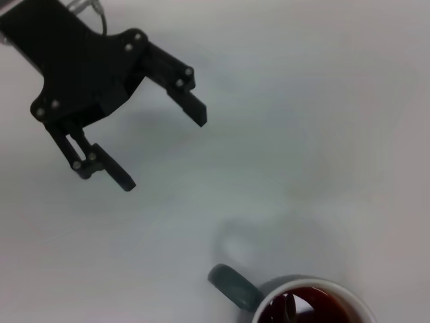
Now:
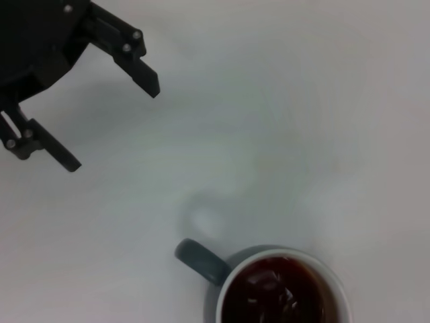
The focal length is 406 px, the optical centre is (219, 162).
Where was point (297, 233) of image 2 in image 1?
[329, 267]
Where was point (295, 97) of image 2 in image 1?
[332, 133]
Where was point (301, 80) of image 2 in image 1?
[338, 117]
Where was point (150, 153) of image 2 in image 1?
[190, 179]
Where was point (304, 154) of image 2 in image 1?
[339, 188]
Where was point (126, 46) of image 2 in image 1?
[179, 81]
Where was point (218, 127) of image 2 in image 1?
[255, 158]
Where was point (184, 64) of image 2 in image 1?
[226, 98]
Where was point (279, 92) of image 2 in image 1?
[316, 127]
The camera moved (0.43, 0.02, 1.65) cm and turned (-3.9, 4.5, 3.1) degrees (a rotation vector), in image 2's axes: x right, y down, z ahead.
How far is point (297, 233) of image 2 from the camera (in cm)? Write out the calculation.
In image 1: (329, 267)
Lens distortion: small
Without the rotation = (329, 267) rotated by (3.9, -4.5, -3.1) degrees = (299, 231)
Parallax in x = 299 - 297 = 2 px, too small to triangulate
Depth ≈ 32.9 cm
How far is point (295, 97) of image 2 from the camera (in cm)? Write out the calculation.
In image 1: (332, 133)
Lens distortion: small
Without the rotation = (332, 133) rotated by (3.9, -4.5, -3.1) degrees = (297, 101)
Parallax in y = 101 - 97 = 4 px, too small to triangulate
Depth ≈ 36.3 cm
